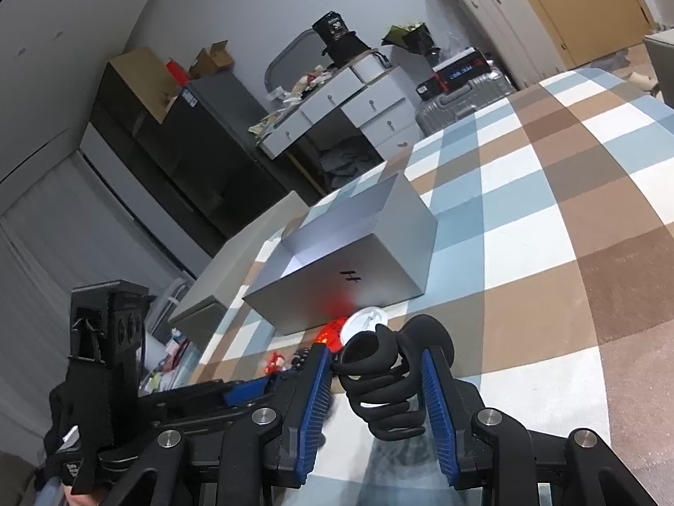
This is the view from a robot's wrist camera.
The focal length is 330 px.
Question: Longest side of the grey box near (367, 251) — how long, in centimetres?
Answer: ~20.0 cm

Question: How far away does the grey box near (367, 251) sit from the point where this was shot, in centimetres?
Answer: ~22.9 cm

